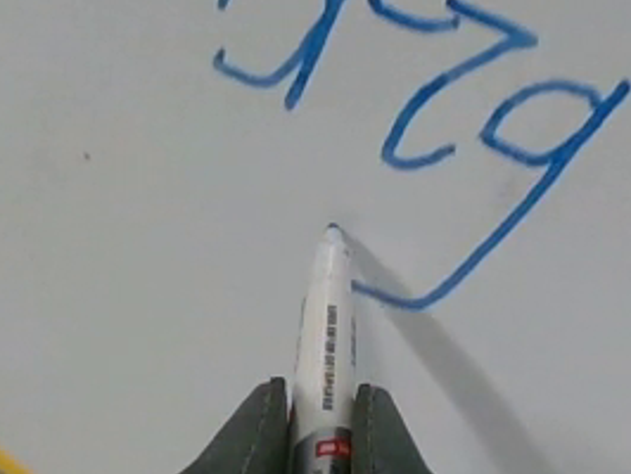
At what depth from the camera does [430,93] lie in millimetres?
186

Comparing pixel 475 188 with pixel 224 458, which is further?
pixel 475 188

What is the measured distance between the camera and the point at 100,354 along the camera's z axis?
23.1cm

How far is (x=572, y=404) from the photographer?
7.52 inches

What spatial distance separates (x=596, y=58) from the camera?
17.3cm

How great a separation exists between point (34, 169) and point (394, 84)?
0.09 metres

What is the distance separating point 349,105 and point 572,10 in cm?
4.8

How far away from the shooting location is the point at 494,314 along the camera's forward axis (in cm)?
19.3

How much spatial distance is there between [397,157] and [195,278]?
0.06 meters

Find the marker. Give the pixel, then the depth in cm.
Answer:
[319, 351], 15.3 cm

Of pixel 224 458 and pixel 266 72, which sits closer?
pixel 224 458

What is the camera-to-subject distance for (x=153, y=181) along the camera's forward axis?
213 millimetres

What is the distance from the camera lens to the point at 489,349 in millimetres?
195

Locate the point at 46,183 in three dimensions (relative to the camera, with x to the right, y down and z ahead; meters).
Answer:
(-0.063, -0.012, 0.224)

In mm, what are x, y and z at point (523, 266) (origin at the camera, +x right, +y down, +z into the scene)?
(42, 6, 188)

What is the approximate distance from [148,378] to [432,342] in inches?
2.88

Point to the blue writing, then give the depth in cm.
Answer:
[430, 91], 18.6 cm

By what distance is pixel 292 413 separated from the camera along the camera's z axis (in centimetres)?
14.3

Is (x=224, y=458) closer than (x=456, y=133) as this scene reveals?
Yes
